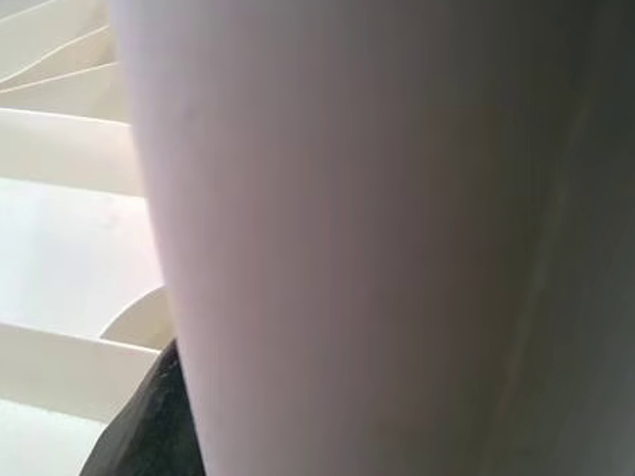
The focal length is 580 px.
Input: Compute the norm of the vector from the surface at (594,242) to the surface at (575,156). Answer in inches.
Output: 0.3
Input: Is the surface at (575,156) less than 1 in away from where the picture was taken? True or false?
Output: False.
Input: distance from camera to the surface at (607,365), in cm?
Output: 5.6
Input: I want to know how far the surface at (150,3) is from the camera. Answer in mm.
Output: 47
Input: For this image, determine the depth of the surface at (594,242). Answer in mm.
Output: 49
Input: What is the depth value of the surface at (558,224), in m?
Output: 0.048
